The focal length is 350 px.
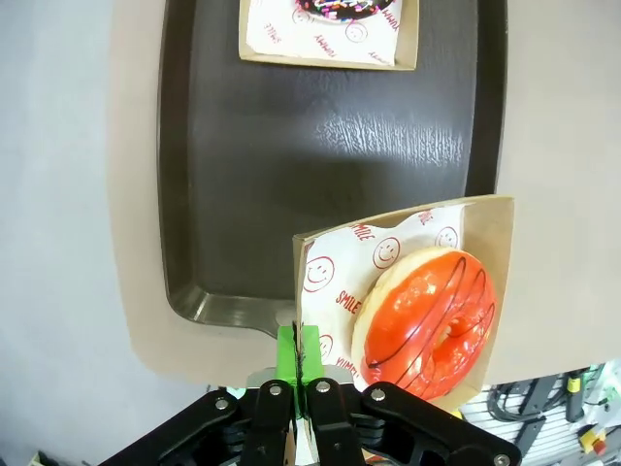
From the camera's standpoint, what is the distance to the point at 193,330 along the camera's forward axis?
1.139 ft

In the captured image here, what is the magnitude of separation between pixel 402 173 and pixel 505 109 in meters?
0.109

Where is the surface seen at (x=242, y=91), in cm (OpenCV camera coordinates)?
(-5.7, -12.2, 27.2)

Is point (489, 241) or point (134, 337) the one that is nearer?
point (489, 241)

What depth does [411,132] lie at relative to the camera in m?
0.284

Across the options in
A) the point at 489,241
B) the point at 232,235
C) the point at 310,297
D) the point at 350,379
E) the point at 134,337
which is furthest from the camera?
the point at 134,337

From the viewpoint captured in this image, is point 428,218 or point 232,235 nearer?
point 428,218

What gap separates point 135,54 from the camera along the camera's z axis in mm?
262

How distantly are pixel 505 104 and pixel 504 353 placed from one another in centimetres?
28.7

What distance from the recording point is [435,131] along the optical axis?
28.3 cm

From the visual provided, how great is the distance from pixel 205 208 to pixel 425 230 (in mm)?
205

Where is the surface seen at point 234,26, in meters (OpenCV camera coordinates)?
(-0.064, -0.177, 0.254)

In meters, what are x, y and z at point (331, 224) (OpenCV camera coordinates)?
(0.019, -0.012, 0.310)

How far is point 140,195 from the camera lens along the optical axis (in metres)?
0.304

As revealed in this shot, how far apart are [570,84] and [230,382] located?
49.3 centimetres

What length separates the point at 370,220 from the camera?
0.152 metres

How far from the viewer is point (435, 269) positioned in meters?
0.155

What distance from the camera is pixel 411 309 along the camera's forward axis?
0.153 meters

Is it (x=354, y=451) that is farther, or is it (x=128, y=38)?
(x=128, y=38)

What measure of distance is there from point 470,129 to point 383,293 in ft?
0.684

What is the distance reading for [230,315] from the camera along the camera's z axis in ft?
1.059

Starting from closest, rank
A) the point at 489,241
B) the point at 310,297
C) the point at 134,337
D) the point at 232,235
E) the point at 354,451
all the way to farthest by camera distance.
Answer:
1. the point at 354,451
2. the point at 310,297
3. the point at 489,241
4. the point at 232,235
5. the point at 134,337

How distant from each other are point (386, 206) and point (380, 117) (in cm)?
7.7
